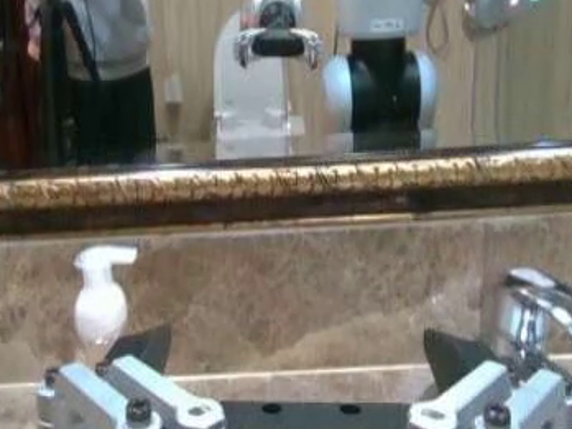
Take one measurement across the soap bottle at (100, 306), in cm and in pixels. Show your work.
True size ≈ 3.6 cm
Edge pixels: (76, 306), (127, 306)
Size in the image = 127 - 76 = 51 px
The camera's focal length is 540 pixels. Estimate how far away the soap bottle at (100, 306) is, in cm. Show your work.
Distance from the camera = focal length · true size / size in the image = 540 · 3.6 / 51 = 38.1 cm
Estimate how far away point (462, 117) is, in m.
2.477
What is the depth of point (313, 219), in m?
0.477
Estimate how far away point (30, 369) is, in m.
0.505
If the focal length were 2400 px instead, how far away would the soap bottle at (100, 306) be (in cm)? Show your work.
Distance from the camera = focal length · true size / size in the image = 2400 · 3.6 / 51 = 169.4 cm
